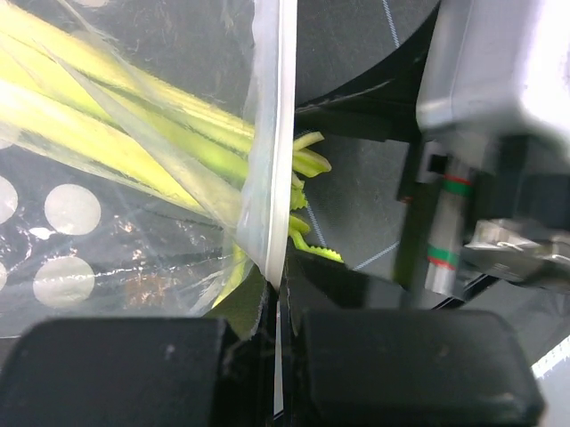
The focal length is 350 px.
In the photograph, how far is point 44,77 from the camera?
6.95 inches

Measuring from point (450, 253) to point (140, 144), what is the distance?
0.16m

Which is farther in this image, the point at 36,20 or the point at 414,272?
the point at 36,20

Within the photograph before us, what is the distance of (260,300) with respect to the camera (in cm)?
9.1

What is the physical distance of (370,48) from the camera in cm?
24.1

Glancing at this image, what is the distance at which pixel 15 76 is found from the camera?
17.3 centimetres

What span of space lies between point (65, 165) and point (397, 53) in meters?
0.18

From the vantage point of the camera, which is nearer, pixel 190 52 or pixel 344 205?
pixel 190 52

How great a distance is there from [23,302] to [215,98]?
0.522 feet

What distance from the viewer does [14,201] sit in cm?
18.7

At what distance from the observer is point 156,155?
0.641 feet

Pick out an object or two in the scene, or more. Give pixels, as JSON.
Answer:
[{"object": "zipper", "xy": [281, 161]}]

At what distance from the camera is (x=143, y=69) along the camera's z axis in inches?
7.69

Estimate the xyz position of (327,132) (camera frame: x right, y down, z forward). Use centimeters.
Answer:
(2.7, -5.4, 23.0)

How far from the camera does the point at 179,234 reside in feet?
0.71

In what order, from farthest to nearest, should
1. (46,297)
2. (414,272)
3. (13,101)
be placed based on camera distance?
(46,297) → (13,101) → (414,272)

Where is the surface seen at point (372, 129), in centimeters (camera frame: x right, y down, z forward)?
(5.2, -5.1, 20.8)

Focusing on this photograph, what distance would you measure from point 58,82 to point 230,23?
101 millimetres
